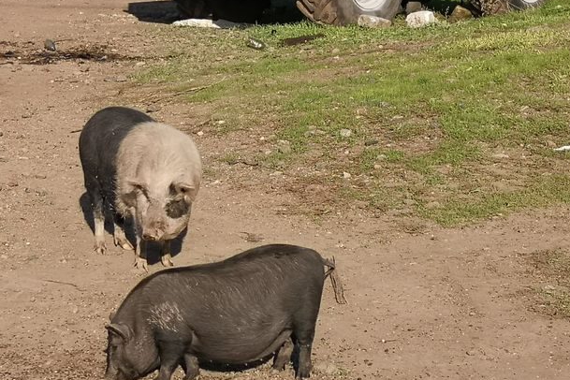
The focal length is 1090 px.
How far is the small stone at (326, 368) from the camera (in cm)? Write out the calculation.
Edges: (313, 366), (339, 370)
Actual span: about 14.4 cm
Span in pixels = sqrt((339 - 313)^2 + (370 - 366)^2) = 26 px
Distance = focal length * actual span / span in pixels = 1090 * 14.4 / 26 = 603.7 cm
